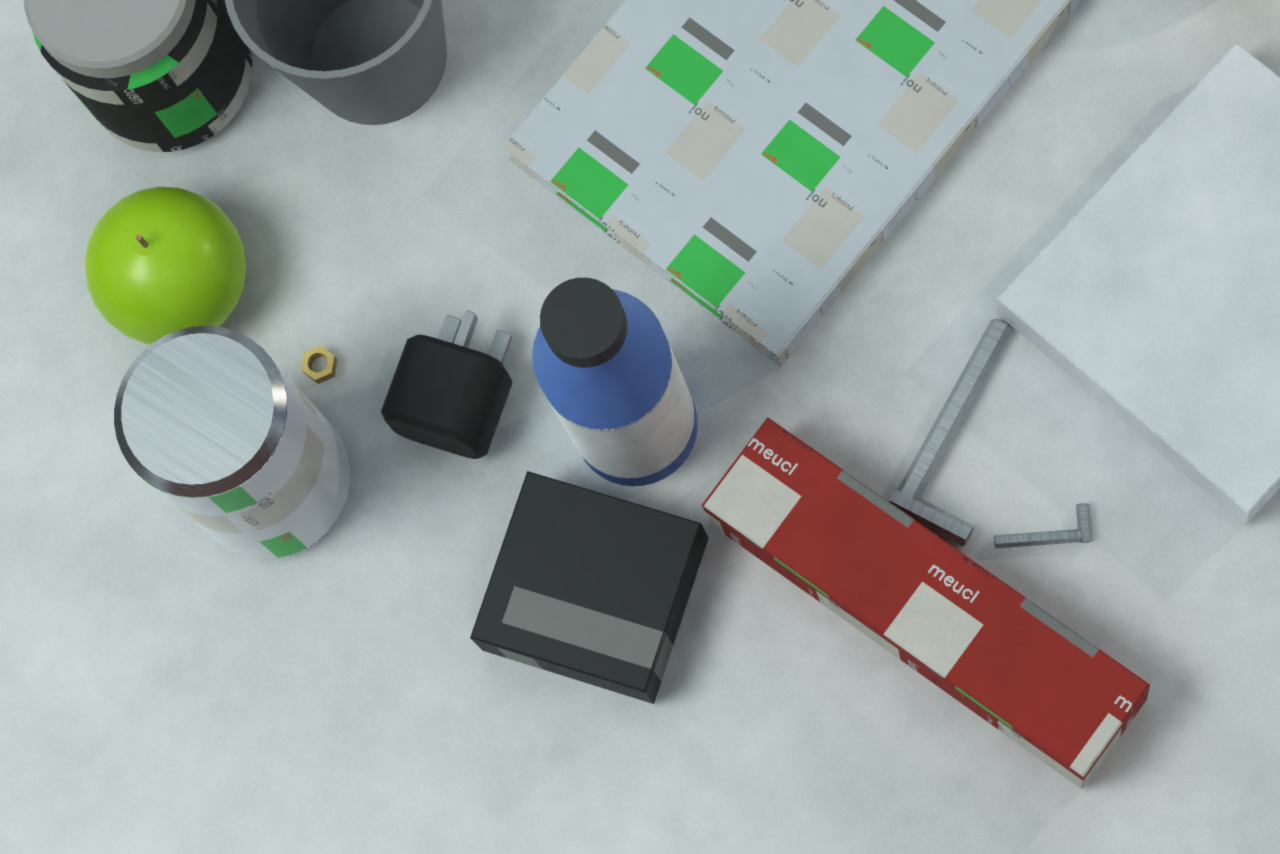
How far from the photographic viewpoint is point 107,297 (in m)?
1.263

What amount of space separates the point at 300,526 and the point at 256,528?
0.027 m

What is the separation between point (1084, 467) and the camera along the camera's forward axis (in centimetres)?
124.9

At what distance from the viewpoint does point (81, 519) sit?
1.294m

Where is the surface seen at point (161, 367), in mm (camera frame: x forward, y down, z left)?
(1176, -22, 178)

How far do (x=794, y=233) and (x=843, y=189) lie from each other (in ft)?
0.088

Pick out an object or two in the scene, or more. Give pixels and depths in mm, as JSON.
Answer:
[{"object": "nut", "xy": [314, 355], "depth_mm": 1295}, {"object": "hex key", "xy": [944, 437], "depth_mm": 1251}]

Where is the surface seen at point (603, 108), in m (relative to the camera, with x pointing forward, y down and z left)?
(1.292, -0.130, 0.015)

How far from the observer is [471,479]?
1.279 metres

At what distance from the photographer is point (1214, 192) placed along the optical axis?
1245mm

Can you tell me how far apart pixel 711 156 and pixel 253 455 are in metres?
0.240

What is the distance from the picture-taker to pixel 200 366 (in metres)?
1.175

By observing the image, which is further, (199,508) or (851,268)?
(851,268)

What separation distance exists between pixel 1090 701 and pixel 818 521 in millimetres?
125

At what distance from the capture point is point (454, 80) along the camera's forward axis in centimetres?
132.1

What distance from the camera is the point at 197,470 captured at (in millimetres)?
1165
